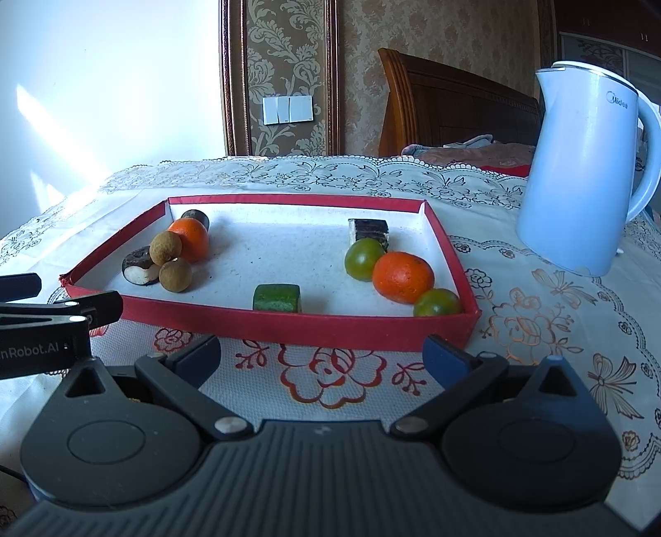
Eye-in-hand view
In real life, the green chunk seen at (272, 297) is about 30 mm long.
Between the green tomato seen at (363, 254) and the green chunk seen at (272, 297), the one closer to the camera is the green chunk.
